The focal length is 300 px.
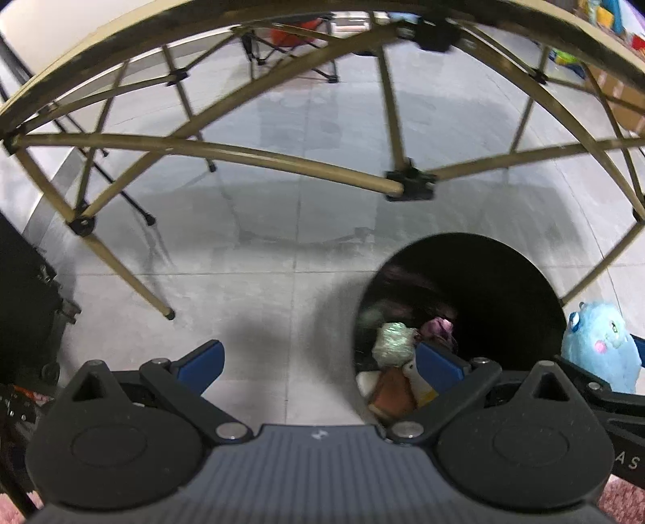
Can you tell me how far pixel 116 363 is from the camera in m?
0.50

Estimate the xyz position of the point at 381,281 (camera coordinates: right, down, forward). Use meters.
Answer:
(0.056, 0.011, 0.280)

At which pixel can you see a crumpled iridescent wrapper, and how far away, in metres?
(393, 341), 0.394 metres

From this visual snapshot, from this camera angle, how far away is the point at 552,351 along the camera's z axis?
0.740ft

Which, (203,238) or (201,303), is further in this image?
(203,238)

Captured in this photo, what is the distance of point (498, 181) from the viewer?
66.4 cm

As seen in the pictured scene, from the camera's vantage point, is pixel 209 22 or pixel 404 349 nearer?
pixel 209 22

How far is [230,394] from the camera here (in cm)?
46.9

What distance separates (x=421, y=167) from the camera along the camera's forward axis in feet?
2.29

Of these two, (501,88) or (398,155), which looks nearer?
(398,155)

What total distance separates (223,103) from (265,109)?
81.5 cm

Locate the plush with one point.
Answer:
[601, 347]

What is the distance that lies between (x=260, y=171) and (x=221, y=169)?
0.12m

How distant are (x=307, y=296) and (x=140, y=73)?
76.58 inches

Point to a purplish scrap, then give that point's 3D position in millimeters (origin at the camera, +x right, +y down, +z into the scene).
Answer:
[437,327], at (163, 80, 394)

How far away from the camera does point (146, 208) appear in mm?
705

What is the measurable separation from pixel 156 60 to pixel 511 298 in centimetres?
219.1

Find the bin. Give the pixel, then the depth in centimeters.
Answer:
(504,282), 28.5 centimeters

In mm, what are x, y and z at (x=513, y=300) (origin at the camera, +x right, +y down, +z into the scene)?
(215, 35, 287)

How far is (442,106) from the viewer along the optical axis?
848 mm

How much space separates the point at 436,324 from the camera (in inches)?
15.40
